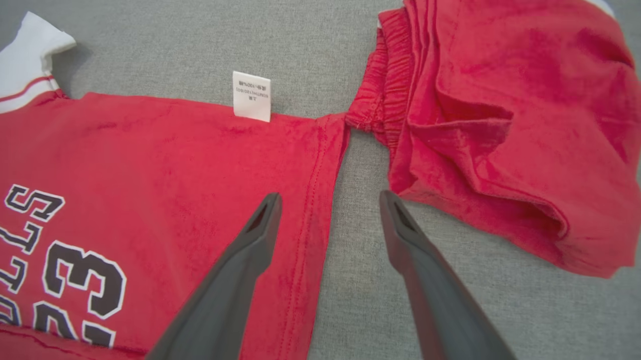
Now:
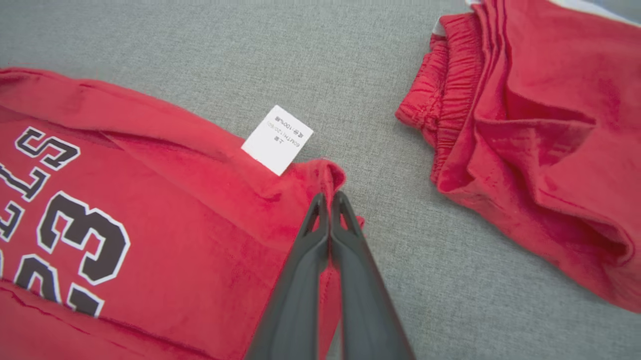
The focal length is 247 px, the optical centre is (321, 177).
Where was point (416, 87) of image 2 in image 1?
[359, 95]
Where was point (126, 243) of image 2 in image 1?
[123, 278]
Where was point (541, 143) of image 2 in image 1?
[469, 139]
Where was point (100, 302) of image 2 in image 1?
[112, 333]
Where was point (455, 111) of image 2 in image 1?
[396, 114]
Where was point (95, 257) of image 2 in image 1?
[100, 294]
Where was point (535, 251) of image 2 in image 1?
[488, 231]
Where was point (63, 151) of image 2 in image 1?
[49, 202]
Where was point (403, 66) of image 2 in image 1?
[353, 66]
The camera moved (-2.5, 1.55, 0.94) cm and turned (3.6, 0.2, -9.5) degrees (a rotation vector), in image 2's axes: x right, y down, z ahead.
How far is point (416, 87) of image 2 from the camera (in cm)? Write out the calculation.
In image 1: (359, 95)
Lens distortion: small
With the camera's turn undone = (359, 95) rotated by (-3.6, -0.2, 9.5) degrees = (369, 119)
Parallax in x = 369 - 416 = -47 px
Pixels from centre = 369 - 321 = 48 px
Depth = (focal length × move right - pixels from centre × move ahead) / parallax = (247 × (-2.5) - 48 × 0.94) / (-47) = (-617.5 - 45.12) / (-47) = -662.62 / (-47) = 14.1 cm
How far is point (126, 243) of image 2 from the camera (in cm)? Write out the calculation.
In image 1: (123, 278)
Lens distortion: too large to triangulate
Depth ≈ 15.3 cm
